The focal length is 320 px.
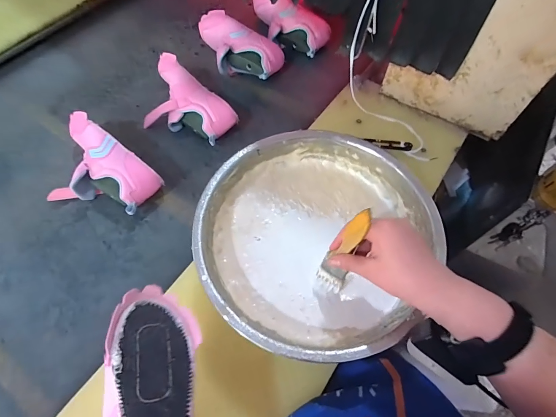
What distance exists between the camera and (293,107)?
2.471 ft

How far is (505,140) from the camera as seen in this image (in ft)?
3.486

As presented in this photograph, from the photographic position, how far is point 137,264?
557mm

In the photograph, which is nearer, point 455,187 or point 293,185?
point 293,185

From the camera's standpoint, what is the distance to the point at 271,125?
0.710 m

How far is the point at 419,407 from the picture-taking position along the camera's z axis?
39.6 centimetres

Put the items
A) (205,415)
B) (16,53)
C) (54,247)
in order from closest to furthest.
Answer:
1. (205,415)
2. (54,247)
3. (16,53)

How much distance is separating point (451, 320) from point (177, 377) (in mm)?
275

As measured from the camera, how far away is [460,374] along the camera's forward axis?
1.086ft

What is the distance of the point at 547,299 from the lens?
1090 millimetres

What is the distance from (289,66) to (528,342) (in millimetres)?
757

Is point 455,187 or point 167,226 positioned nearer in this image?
point 167,226

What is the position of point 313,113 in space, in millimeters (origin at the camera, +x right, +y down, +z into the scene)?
(80, -214, 722)

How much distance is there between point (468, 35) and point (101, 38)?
900 mm

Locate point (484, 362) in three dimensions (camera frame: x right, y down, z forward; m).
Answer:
(0.192, 0.144, 0.298)

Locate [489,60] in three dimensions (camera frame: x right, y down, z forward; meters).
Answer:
(0.358, -0.251, 0.540)

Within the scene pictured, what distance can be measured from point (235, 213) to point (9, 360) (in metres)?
0.406

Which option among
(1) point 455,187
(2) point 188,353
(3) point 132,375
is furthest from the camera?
(1) point 455,187

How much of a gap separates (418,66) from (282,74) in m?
0.343

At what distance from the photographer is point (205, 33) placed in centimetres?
83.0

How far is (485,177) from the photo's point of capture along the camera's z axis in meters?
1.198

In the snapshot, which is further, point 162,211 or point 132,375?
point 162,211

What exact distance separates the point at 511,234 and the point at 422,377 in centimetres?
46.1
